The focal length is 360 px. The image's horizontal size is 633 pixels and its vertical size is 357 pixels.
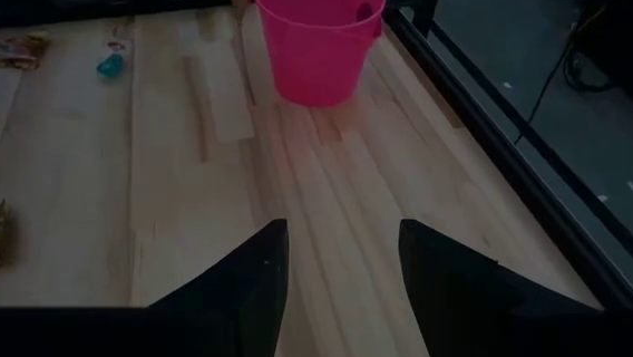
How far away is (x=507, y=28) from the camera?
225.9 cm

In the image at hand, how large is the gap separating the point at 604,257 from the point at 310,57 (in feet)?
1.106

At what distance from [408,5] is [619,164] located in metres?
1.558

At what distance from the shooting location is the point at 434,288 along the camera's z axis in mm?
82

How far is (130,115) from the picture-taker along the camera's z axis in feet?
1.387

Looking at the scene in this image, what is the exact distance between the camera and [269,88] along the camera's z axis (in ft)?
1.524

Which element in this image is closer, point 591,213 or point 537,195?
point 537,195

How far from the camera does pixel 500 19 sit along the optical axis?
2326mm

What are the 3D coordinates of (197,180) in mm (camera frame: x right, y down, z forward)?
(-122, 2, 371)

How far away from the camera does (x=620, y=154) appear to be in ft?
5.300

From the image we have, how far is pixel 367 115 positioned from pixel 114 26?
41.0cm

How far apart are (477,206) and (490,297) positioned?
33.5cm

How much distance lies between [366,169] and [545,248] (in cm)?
18.7

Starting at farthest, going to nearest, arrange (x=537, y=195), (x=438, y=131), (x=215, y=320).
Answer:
(x=438, y=131)
(x=537, y=195)
(x=215, y=320)

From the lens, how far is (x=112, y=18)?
1.801ft

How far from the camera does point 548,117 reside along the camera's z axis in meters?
1.744

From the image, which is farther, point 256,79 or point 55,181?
point 256,79

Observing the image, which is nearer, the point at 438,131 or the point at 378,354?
the point at 378,354

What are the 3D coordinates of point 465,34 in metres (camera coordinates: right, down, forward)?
(0.910, -0.884, 2.197)

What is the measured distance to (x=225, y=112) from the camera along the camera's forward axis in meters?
0.434

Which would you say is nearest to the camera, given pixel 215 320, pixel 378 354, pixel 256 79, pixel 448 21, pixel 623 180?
pixel 215 320

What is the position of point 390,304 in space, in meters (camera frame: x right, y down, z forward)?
(0.062, 0.104, 0.303)

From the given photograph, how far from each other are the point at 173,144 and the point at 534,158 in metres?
1.612
